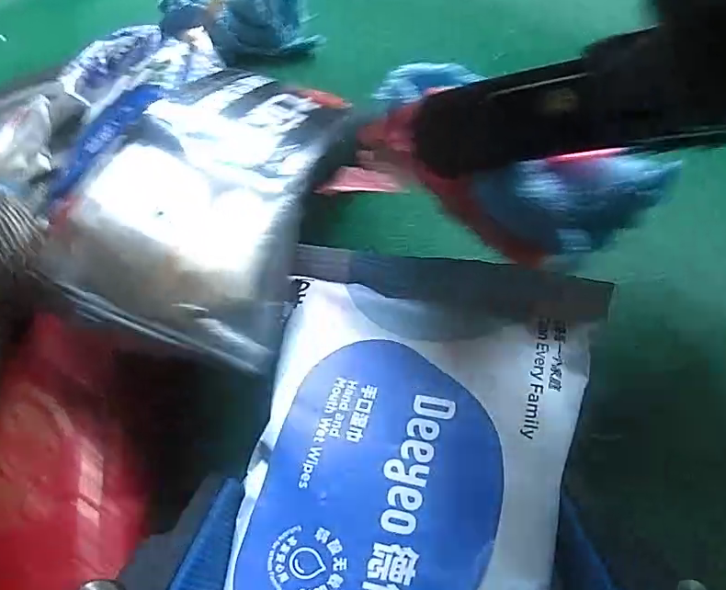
Compare the red packet at pixel (x=33, y=447) with the white wipes pack at pixel (x=401, y=538): which one is closer to the camera?
Answer: The white wipes pack
Estimate, in the real 3D scene, the distance from the red packet at pixel (x=33, y=447) to the point at (x=12, y=427). Measure in centimetres.
Answer: About 1 cm
How far is the point at (x=472, y=271) from me, looking through this camera? Measure in centimetres.
Answer: About 12 cm
